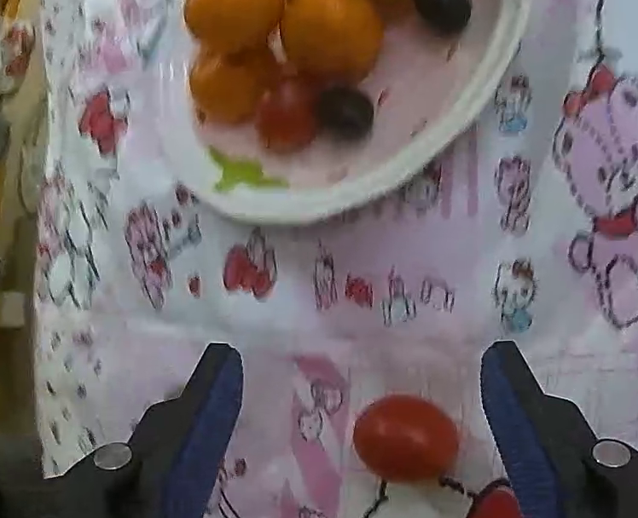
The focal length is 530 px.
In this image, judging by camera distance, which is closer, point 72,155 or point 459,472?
point 459,472

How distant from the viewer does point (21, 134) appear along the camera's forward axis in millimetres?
1548

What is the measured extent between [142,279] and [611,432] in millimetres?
232

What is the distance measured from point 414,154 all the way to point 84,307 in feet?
0.72

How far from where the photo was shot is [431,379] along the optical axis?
0.611 ft

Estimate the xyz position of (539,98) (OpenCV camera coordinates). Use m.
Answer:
(0.079, -0.058, 0.172)

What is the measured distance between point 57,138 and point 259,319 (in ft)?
0.72

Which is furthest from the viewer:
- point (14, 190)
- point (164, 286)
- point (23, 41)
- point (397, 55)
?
point (23, 41)

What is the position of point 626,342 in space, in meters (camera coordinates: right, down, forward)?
(0.095, 0.028, 0.143)

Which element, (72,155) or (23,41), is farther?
(23,41)

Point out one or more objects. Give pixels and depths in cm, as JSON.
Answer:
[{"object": "red cherry tomato", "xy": [406, 439], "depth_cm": 16.6}]

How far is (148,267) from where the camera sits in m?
0.27

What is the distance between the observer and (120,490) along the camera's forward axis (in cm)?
7.3

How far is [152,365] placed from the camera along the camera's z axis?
26.4 cm

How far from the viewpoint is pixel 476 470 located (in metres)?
0.17

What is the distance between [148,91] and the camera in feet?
0.92

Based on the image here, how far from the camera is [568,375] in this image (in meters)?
0.15

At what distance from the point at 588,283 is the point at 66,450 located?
0.30 metres
